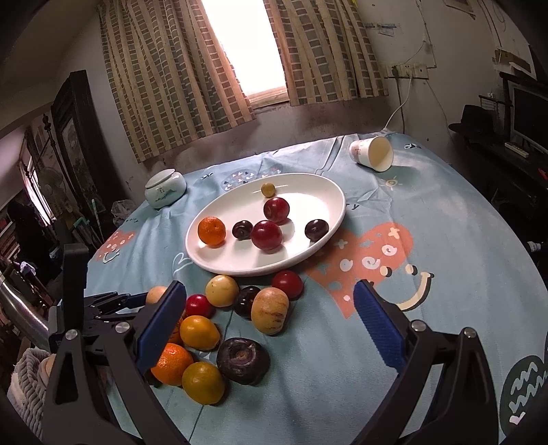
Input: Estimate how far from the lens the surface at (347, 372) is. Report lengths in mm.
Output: 133 mm
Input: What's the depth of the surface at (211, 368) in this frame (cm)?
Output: 14.4 cm
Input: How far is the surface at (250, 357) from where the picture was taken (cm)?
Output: 15.3 cm
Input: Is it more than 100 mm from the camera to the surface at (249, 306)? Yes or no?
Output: yes
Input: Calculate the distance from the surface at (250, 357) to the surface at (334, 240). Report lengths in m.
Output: 0.176 m
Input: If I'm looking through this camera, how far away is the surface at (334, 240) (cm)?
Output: 26.6 cm
